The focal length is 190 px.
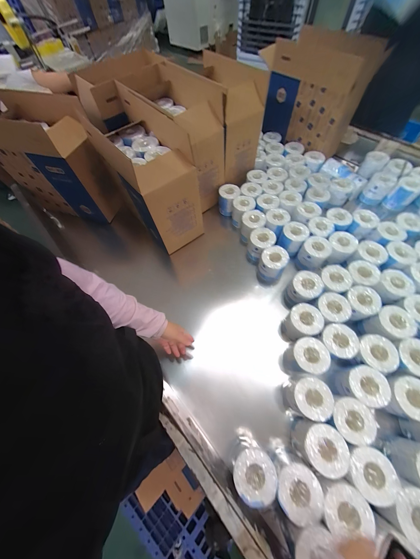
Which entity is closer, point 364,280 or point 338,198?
point 364,280

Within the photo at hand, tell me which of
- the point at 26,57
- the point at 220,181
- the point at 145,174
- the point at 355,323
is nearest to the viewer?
the point at 145,174

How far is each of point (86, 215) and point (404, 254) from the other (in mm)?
1373

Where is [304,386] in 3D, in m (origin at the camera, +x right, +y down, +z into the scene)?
(0.253, 0.289, 0.508)

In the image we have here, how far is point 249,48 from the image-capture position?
61.76 inches

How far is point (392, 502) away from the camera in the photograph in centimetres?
40.3

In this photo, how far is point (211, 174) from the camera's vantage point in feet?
2.71

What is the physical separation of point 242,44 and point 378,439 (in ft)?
8.60

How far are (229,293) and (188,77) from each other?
0.82 m

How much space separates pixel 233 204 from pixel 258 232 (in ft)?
0.62

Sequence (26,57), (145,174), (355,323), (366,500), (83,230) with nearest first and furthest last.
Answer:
(366,500), (145,174), (355,323), (83,230), (26,57)

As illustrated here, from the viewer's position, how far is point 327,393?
0.50 meters

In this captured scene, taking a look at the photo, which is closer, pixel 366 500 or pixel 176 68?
pixel 366 500

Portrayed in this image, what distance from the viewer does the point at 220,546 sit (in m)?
0.84

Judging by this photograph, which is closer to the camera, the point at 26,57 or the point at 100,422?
the point at 100,422

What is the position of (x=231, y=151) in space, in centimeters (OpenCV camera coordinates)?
(9.7, -58.1, 85.6)

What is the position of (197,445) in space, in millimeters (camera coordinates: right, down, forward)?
(-30, 392, 445)

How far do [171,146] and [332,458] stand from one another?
0.99m

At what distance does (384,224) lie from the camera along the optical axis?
75.1 cm

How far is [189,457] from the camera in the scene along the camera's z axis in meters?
0.41

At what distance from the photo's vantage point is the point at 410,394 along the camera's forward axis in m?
0.49

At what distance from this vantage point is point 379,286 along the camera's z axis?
636 millimetres

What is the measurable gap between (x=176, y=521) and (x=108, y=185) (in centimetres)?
164.7
